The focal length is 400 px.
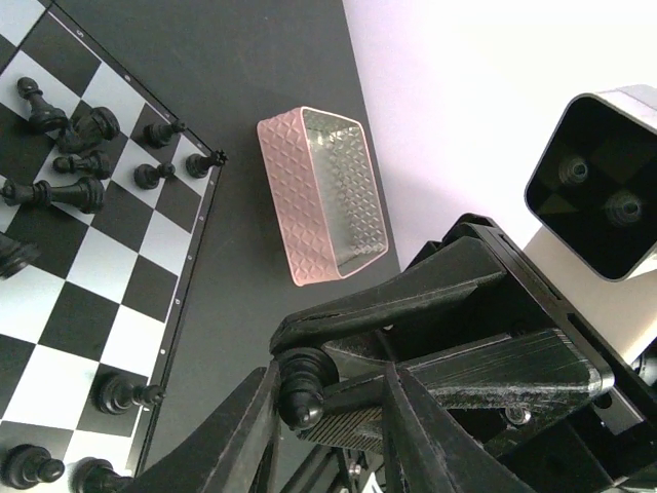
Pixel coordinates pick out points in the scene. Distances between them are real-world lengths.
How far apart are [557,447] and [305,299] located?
30.8 centimetres

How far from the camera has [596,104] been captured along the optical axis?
0.107 meters

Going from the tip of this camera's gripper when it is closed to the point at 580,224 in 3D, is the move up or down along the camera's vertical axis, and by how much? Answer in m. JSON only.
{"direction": "up", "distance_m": 0.041}

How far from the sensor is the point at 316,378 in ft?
0.312

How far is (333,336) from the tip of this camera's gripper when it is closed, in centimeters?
2.0

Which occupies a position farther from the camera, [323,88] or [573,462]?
[323,88]

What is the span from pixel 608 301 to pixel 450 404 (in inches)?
2.78

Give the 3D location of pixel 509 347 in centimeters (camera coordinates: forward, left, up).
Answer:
(11.1, -5.0, -2.7)

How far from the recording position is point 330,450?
412 mm

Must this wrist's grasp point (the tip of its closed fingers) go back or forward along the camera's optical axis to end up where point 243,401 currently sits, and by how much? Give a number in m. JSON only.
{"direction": "back", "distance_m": 0.024}

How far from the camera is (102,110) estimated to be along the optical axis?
20.9cm

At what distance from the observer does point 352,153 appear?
532 millimetres

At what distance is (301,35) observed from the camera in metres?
0.520

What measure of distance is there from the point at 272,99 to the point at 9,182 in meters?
0.299

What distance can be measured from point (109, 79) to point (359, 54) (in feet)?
2.015

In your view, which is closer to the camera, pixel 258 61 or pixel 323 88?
pixel 258 61

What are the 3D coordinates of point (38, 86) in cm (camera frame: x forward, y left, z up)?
(19.7, 14.4, 8.0)

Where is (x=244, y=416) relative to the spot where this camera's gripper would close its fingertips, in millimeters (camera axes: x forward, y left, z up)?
(-30, 15, 5)

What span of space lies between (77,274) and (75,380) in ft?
0.167

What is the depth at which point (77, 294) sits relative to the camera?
197mm

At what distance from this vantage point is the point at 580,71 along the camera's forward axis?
0.618 meters

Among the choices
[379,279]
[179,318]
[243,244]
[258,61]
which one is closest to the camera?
[179,318]

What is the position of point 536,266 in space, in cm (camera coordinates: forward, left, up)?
(14.8, -7.6, -0.6)

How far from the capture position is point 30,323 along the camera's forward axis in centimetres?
17.7

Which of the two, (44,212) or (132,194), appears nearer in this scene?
(44,212)

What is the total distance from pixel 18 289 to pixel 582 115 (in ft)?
0.734

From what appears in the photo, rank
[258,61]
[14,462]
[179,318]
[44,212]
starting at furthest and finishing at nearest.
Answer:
1. [258,61]
2. [179,318]
3. [44,212]
4. [14,462]
